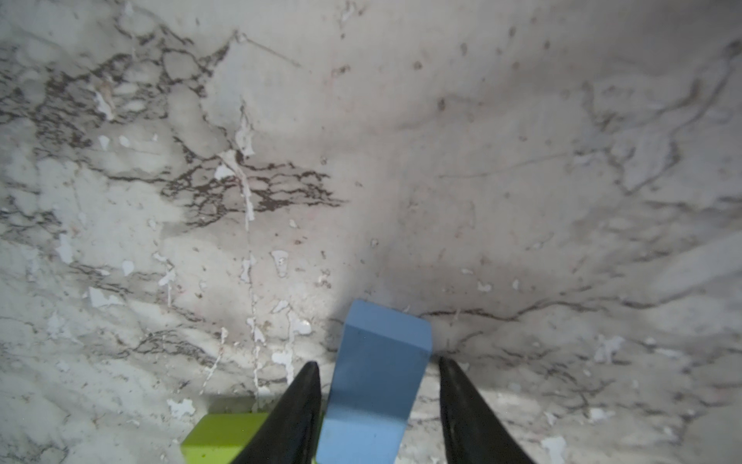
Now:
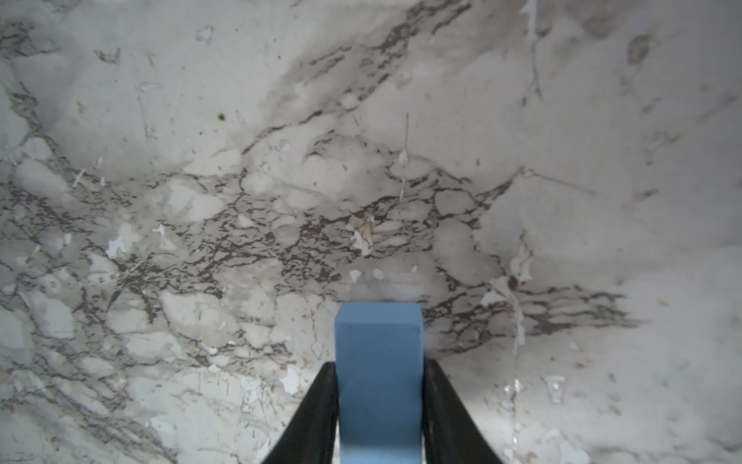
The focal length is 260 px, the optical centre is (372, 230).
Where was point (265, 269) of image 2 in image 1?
[20, 130]
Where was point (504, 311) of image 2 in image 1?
[234, 185]
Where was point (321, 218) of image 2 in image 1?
[63, 75]
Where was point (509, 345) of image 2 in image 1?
[242, 220]
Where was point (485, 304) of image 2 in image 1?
[218, 178]
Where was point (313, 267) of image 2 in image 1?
[65, 130]
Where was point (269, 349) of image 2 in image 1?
[40, 218]
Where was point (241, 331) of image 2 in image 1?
[11, 197]
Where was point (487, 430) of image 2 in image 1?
[232, 301]
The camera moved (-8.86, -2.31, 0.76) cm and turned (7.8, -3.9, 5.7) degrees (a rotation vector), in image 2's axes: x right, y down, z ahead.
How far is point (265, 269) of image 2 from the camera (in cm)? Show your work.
Same point in image 1: (20, 130)
Lens distortion: small
Without the rotation = (20, 130) rotated by (-7.8, 3.9, -5.7) degrees = (70, 205)
Shift in x = 70 - 265 = -195 px
Pixels from centre = 70 - 372 = -302 px
Depth = (focal length * move right - pixels from centre * move ahead) / shift = (260 * (-8.86) - (-302) * 0.76) / (-195) = (-2303.6 - (-229.52)) / (-195) = -2074.08 / (-195) = 10.6 cm
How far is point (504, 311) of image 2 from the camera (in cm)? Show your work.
Same point in image 1: (234, 185)
Lens distortion: small
Without the rotation = (234, 185) rotated by (-7.8, 3.9, -5.7) degrees = (255, 234)
Shift in x = 255 - 504 = -249 px
Pixels from centre = 255 - 372 = -117 px
Depth = (focal length * move right - pixels from centre * move ahead) / shift = (260 * (-8.86) - (-117) * 0.76) / (-249) = (-2303.6 - (-88.92)) / (-249) = -2214.68 / (-249) = 8.9 cm
